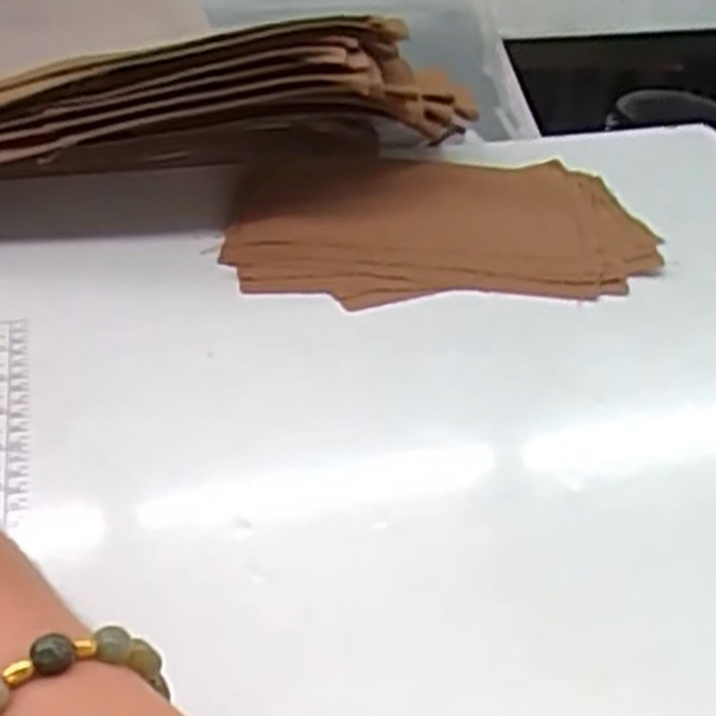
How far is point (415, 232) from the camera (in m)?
0.531
